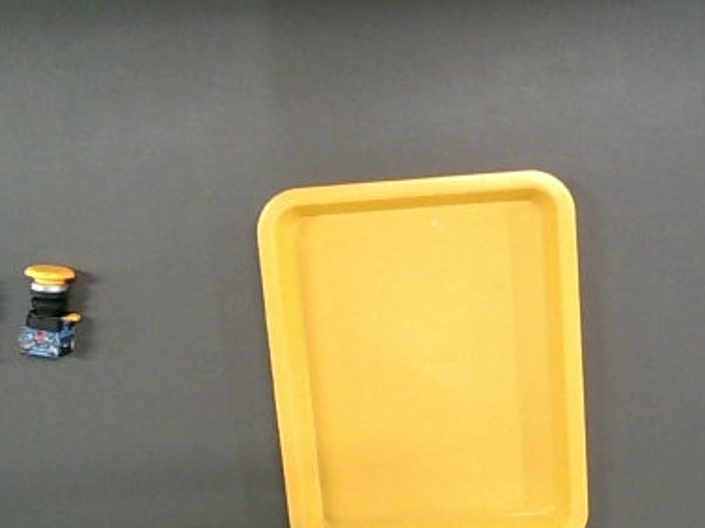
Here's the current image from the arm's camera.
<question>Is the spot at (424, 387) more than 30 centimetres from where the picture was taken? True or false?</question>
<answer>True</answer>
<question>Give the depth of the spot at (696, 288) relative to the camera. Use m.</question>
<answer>Roughly 0.604 metres</answer>
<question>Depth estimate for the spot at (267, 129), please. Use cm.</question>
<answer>Roughly 64.6 centimetres</answer>
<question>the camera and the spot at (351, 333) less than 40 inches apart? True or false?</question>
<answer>True</answer>
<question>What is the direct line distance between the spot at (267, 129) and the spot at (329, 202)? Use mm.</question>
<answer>Roughly 90 millimetres</answer>
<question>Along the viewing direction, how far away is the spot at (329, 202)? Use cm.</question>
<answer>Roughly 61.4 centimetres</answer>
